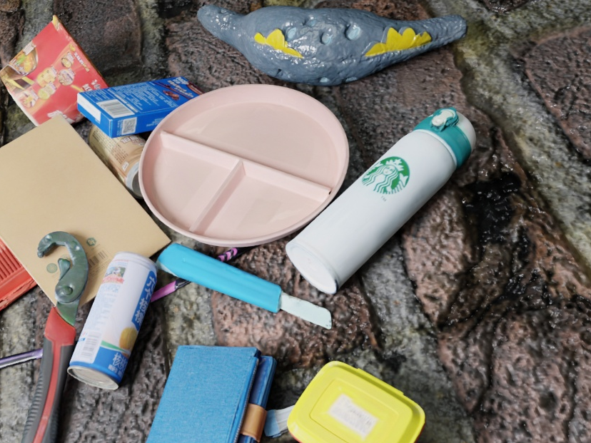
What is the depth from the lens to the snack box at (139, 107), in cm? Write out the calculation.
Opposite edges: (79, 111), (202, 91)
Physical size parallel to the image plane ≈ 15.6 cm
Apparent size = sqrt((202 - 79)^2 + (111 - 91)^2) = 125 px
Focal length ≈ 650 px
Distance = focal length * physical size / apparent size = 650 * 15.6 / 125 = 81.1 cm
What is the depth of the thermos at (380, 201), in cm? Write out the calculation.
Opposite edges: (303, 277), (464, 116)
Physical size parallel to the image plane ≈ 22.8 cm
Apparent size = sqrt((464 - 303)^2 + (277 - 116)^2) = 228 px
Distance = focal length * physical size / apparent size = 650 * 22.8 / 228 = 65.0 cm
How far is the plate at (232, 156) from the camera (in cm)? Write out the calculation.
Opposite edges: (139, 165), (348, 165)
Physical size parallel to the image plane ≈ 22.9 cm
Apparent size = 348 - 139 = 209 px
Distance = focal length * physical size / apparent size = 650 * 22.9 / 209 = 71.2 cm
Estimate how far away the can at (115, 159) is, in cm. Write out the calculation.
Opposite edges: (89, 134), (141, 196)
Physical size parallel to the image plane ≈ 10.0 cm
Apparent size = sqrt((141 - 89)^2 + (196 - 134)^2) = 81 px
Distance = focal length * physical size / apparent size = 650 * 10.0 / 81 = 80.2 cm
